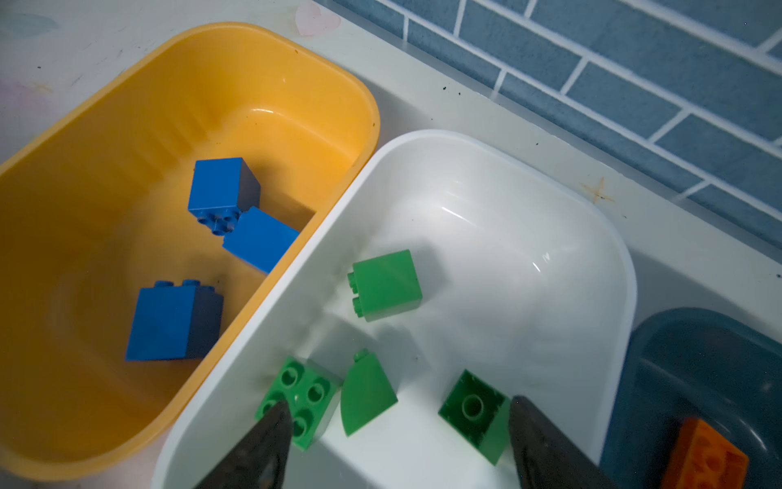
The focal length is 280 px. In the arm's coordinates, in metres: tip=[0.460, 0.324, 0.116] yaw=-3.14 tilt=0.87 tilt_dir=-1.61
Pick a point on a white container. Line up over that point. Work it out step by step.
White container: at (487, 220)
Going straight down, the gripper lands at: (389, 399)
Error right in the image: about 0.075 m
Error up in the image: about 0.115 m
Image right, in the arm's axes = (cos(yaw), sin(yaw)) = (cos(-3.14), sin(-3.14)) = (-1.000, -0.002)
Image up, in the arm's axes = (-sin(yaw), cos(yaw)) = (0.002, -1.000)
Move = error right * image right + error up * image up = 0.075 * (-1.000, -0.002) + 0.115 * (0.002, -1.000) = (-0.075, -0.115) m
Goal = tip + move = (0.460, 0.324) + (-0.075, -0.115) = (0.385, 0.209) m
Distance to move = sqrt((-0.075)^2 + (-0.115)^2) = 0.137 m
Lined up before moving (within 0.02 m)? 0.137 >= 0.02, so no
